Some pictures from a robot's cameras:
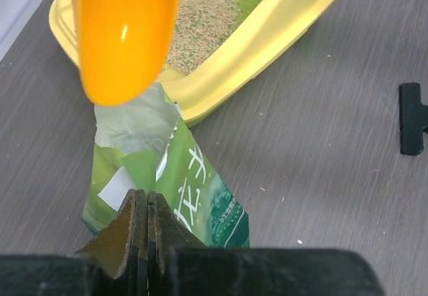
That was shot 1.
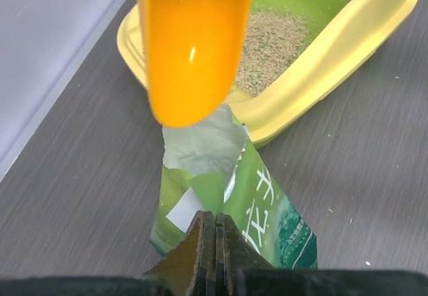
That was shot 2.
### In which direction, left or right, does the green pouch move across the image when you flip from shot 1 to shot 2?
right

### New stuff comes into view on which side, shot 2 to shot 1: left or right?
right

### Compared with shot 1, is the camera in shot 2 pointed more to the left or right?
left

